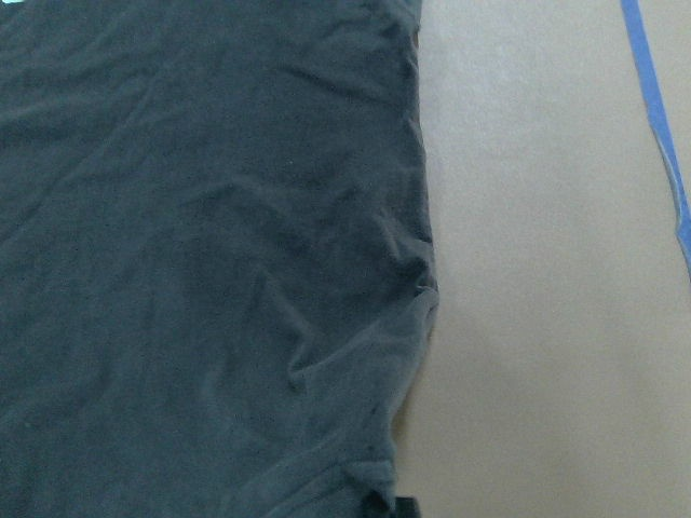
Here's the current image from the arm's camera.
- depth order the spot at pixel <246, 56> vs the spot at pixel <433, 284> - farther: The spot at pixel <246, 56>
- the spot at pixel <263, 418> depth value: 25 cm
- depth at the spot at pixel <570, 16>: 30 cm
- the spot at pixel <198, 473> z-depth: 24 cm
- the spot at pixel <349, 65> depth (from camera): 31 cm
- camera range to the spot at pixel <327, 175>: 29 cm
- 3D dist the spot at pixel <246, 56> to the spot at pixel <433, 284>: 19 cm
